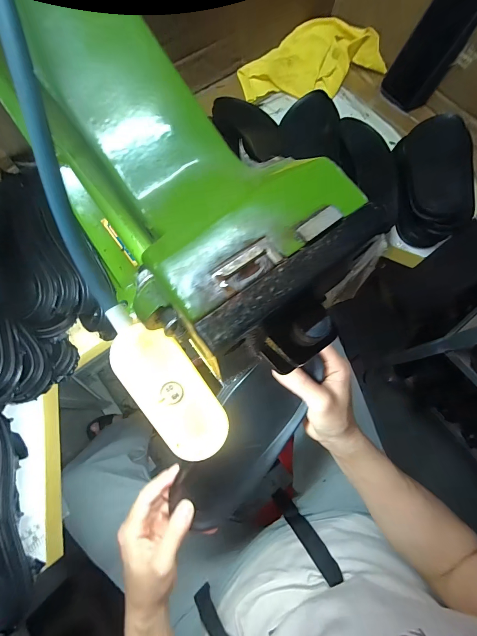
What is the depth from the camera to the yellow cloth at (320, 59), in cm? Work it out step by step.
Edge pixels: (244, 96), (377, 33)
Actual span parallel to the image plane ~ 30.5 cm
Span in the image = sqrt((377 - 244)**2 + (96 - 33)**2) = 147 px
Focal length ~ 290 px
Depth = focal length * actual span / span in the image = 290 * 30.5 / 147 = 60.2 cm
